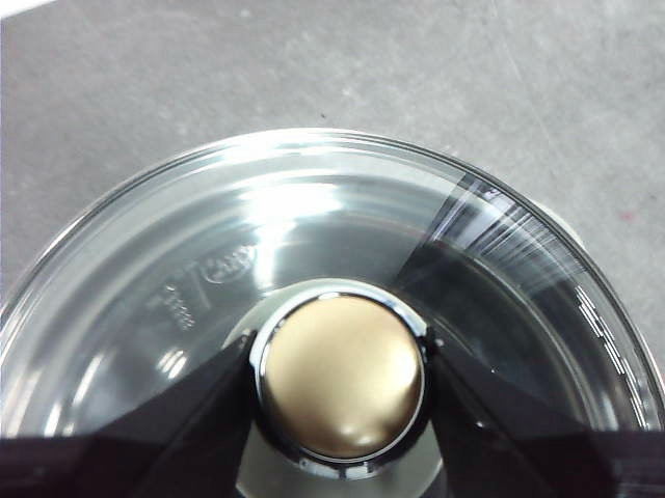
Estimate the distance from the camera to the surface at (596, 282). Give it in cm.
About 17.2 centimeters.
Estimate the distance from the camera to the lid at (313, 229). Give it in cm.
About 19.9 centimeters.
Estimate the distance from the camera to the surface at (209, 278). Give it in cm.
About 19.5 centimeters.
Estimate the distance from the camera to the surface at (589, 132). Give it in cm.
About 44.2 centimeters.
Estimate the distance from the camera to the surface at (310, 343). Give it in cm.
About 11.0 centimeters.
Estimate the distance from the camera to the surface at (362, 367). Give it in cm.
About 10.7 centimeters.
